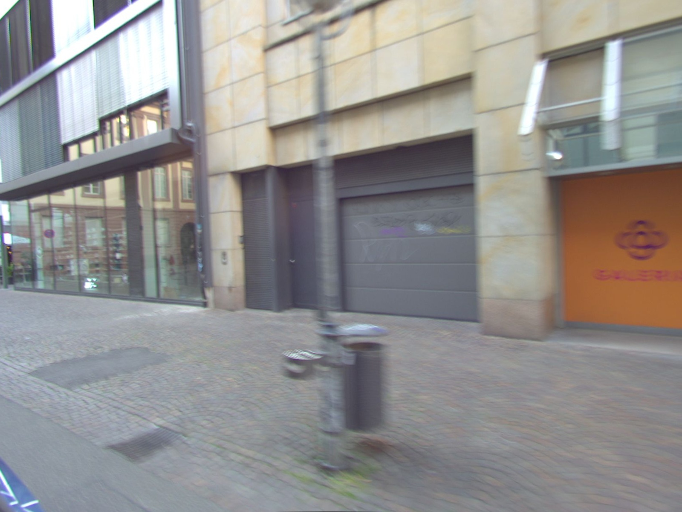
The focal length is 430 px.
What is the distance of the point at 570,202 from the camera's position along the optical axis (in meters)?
6.61

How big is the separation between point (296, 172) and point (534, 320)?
18.5ft

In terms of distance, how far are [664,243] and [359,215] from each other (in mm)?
4847

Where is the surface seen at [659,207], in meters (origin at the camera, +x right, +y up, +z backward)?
(4.42, 0.66, -6.00)

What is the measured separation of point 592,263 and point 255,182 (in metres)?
6.74

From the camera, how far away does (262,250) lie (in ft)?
31.3

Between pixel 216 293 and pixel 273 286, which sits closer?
pixel 273 286

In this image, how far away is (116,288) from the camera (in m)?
15.4

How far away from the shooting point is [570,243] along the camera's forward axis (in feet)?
21.8

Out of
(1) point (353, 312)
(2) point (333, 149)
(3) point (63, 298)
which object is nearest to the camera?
(2) point (333, 149)

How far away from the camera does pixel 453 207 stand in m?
7.42

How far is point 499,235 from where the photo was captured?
623 centimetres

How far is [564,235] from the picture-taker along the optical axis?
263 inches

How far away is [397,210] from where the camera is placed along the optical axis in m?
8.03

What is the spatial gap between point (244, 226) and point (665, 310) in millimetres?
7899

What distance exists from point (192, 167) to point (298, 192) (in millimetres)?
3479

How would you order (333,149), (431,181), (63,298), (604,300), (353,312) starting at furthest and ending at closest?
(63,298)
(353,312)
(431,181)
(604,300)
(333,149)

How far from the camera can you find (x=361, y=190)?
841 centimetres

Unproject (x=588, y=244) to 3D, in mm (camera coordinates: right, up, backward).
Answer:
(3745, 170, -6512)

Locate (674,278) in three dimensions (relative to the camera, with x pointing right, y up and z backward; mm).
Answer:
(4575, -297, -5949)

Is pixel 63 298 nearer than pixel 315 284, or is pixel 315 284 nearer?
pixel 315 284

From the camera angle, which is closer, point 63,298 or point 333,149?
point 333,149

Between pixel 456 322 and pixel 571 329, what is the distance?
172 centimetres
